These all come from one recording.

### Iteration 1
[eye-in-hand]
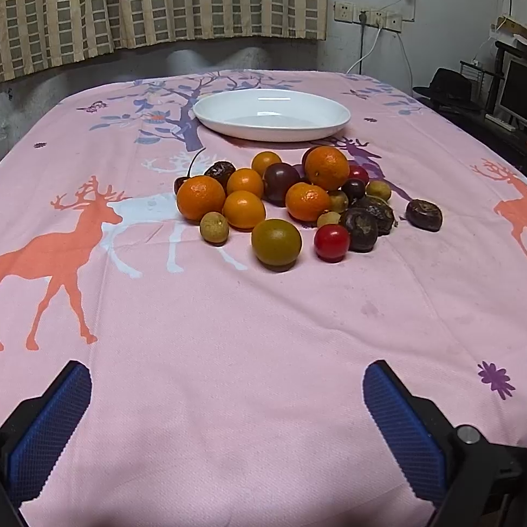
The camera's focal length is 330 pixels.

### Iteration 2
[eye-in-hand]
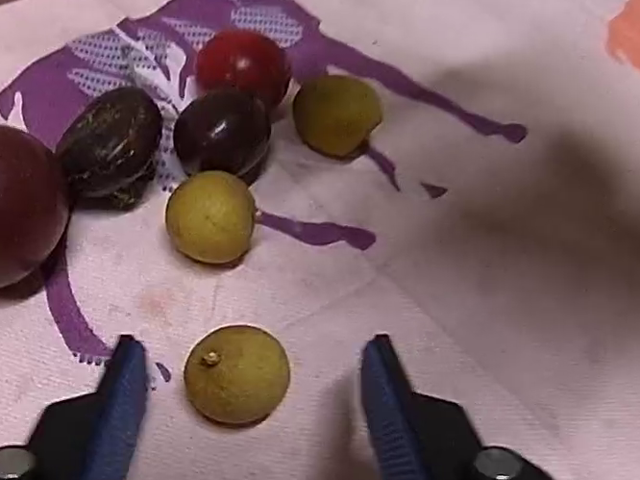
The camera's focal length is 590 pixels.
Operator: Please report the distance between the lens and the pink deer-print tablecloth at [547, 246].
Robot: Around 17.8 cm
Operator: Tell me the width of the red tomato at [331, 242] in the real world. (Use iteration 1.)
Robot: Around 2.9 cm
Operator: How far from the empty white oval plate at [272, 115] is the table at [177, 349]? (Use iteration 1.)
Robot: Around 47.6 cm
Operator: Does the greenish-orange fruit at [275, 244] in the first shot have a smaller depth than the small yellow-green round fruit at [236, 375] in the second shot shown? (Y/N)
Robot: N
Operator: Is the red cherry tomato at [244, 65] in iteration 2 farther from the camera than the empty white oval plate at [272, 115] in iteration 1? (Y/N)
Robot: N
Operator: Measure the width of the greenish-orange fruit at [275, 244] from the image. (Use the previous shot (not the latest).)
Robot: Around 4.0 cm
